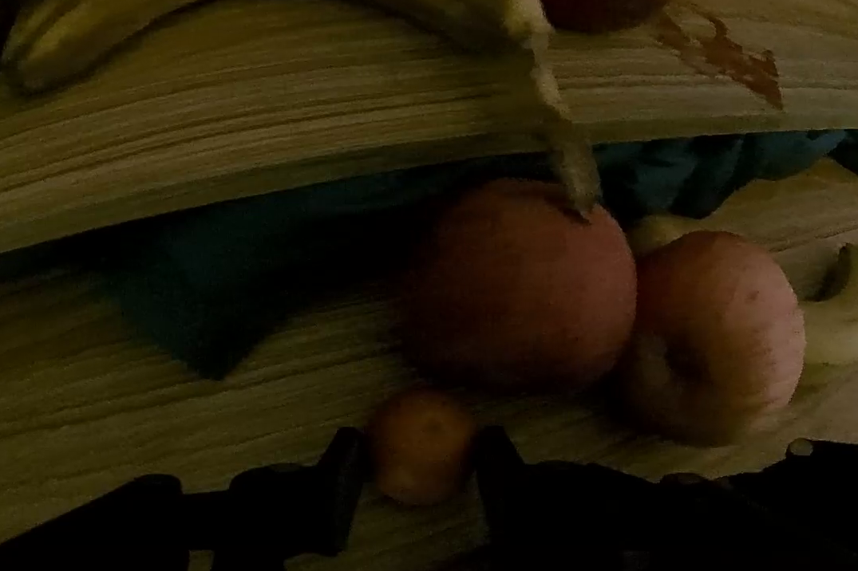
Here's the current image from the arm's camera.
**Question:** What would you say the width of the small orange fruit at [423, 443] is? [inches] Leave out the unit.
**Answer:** 1.0

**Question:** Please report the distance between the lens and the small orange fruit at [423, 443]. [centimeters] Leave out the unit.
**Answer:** 14.5

